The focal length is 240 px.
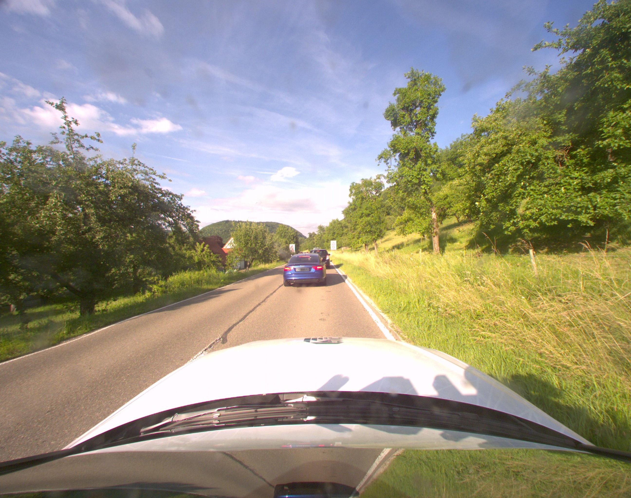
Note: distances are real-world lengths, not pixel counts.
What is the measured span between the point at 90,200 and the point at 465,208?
14.1m

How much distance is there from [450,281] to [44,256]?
487 inches

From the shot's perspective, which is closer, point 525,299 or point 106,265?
point 525,299

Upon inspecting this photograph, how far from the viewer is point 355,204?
30020mm

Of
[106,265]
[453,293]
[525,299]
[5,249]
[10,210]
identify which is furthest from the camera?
[106,265]

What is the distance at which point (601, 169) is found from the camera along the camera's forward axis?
6875 millimetres

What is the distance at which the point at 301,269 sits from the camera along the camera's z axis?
939 centimetres

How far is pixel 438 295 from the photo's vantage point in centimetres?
540

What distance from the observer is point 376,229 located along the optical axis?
24.5 metres

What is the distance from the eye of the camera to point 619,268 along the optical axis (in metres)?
5.54

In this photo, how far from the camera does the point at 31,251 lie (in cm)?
790

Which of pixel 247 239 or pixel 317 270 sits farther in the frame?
pixel 247 239

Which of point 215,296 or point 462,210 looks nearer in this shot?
point 215,296

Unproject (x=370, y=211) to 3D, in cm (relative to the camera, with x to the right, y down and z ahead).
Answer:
(539, -376, 2521)

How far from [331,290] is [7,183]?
1258cm

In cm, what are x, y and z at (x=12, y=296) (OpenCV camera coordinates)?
(-895, 139, 688)

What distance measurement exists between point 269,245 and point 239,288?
2155cm

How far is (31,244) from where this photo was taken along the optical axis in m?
7.48

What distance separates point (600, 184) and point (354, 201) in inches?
922

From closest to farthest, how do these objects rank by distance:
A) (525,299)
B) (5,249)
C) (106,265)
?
(525,299), (5,249), (106,265)

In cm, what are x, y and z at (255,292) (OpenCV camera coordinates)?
(-246, 169, 908)

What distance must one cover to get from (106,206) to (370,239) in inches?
813

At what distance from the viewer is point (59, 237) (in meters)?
7.29
